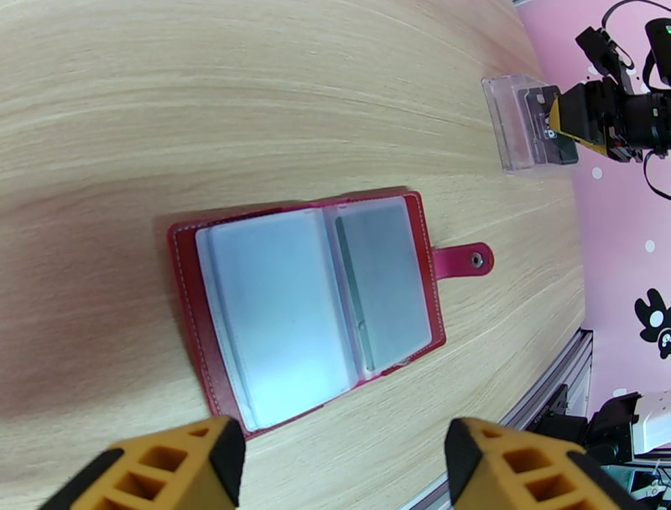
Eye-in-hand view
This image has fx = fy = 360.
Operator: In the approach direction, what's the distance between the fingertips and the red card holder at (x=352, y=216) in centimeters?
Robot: ~11.9 cm
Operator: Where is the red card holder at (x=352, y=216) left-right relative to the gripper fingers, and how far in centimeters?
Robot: right by 0.5 cm
